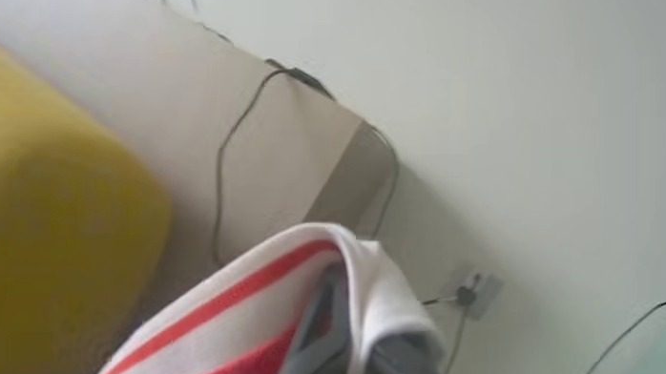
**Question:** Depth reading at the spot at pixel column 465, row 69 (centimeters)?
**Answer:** Around 93.0 cm

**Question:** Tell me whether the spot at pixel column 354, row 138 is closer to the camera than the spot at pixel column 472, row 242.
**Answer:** Yes

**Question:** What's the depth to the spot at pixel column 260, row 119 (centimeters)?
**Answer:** Around 73.7 cm

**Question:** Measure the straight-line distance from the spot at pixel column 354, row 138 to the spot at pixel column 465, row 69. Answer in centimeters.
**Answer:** Around 37.2 cm

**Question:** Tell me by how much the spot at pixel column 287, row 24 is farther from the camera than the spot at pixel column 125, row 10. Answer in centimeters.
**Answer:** Around 18.1 cm

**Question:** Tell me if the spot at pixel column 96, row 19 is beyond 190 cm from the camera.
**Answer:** No

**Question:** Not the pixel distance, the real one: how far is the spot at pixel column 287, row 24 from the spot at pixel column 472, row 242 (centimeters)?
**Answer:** Around 61.5 cm

